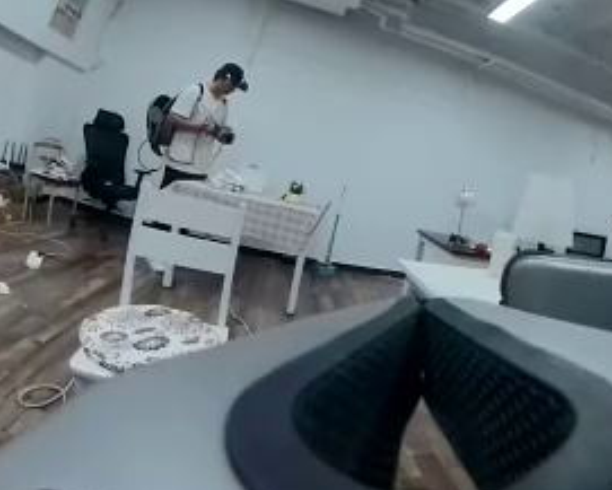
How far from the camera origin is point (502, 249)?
4.220 feet

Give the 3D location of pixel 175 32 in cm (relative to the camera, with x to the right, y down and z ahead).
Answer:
(-169.3, -231.5, 357.6)

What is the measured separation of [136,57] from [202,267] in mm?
3582

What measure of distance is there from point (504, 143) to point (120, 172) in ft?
15.418

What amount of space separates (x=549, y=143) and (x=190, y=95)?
4581 mm

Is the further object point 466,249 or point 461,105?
point 461,105

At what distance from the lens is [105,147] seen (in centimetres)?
358.5

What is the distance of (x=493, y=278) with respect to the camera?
1.294 m

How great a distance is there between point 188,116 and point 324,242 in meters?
2.071

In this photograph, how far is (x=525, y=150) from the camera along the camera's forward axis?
3878mm

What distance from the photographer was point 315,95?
3.738 metres

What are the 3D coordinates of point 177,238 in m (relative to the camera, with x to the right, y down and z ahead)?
(-0.456, -0.011, 1.275)

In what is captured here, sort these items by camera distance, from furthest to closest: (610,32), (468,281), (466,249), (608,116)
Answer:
(608,116), (610,32), (466,249), (468,281)

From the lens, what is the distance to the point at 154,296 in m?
2.451

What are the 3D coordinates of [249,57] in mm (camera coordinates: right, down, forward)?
(-762, -2084, 3647)

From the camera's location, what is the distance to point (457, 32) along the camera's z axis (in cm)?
339.2

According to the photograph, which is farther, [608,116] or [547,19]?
[608,116]

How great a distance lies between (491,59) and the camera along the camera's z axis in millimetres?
3130

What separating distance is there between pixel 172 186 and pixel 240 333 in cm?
109.4

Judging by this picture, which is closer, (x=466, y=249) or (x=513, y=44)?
(x=466, y=249)

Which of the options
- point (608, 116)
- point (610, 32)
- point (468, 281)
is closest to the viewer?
point (468, 281)

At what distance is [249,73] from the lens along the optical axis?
145.30 inches

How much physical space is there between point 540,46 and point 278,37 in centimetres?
368.0
